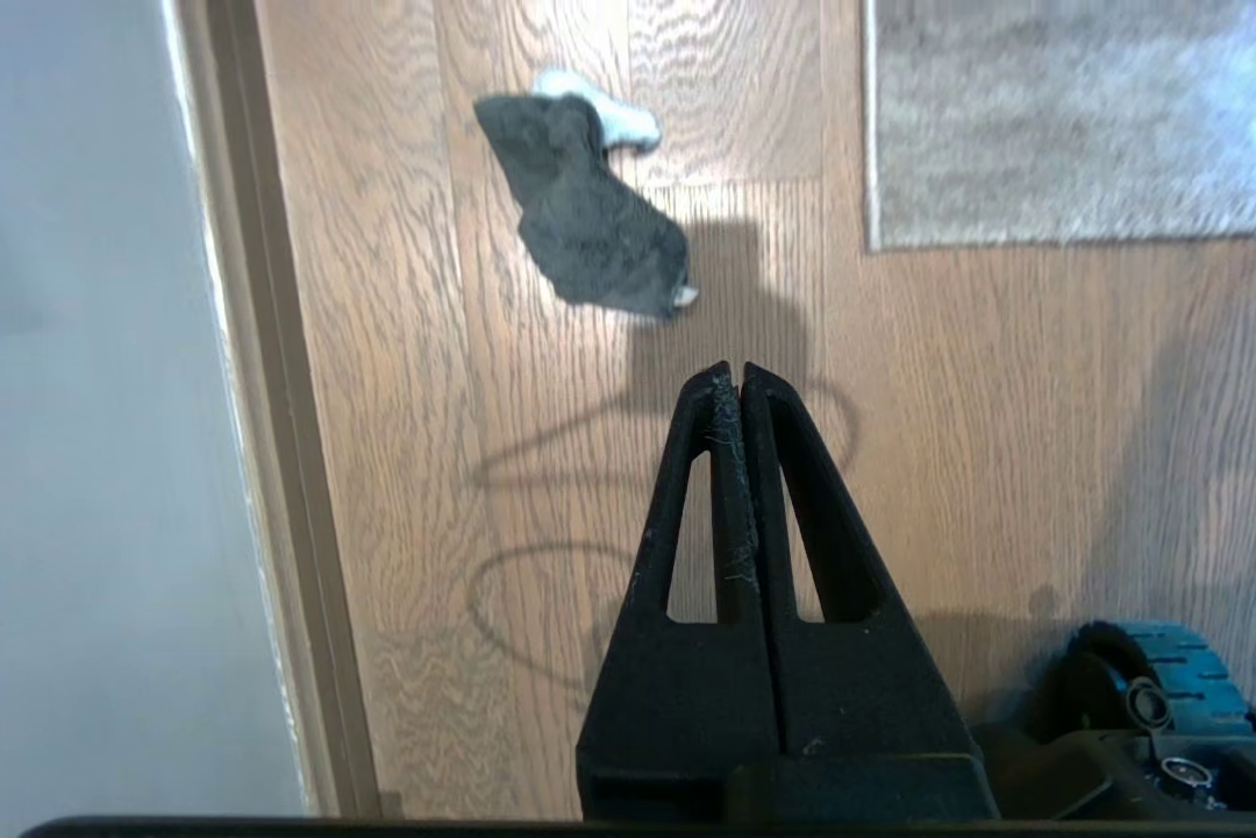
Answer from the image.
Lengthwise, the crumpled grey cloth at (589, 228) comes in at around 6.7 inches.
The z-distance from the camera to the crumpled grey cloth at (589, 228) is 17.7 inches.
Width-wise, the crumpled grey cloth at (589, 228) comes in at 2.7 inches.
